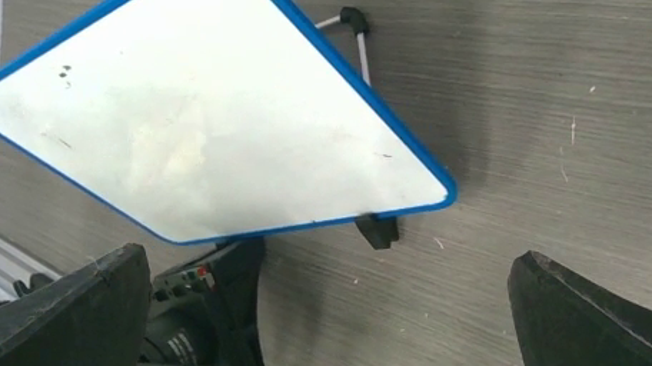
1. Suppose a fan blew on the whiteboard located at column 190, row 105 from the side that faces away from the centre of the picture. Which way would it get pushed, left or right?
Right
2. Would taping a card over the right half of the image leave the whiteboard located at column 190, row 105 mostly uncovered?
Yes
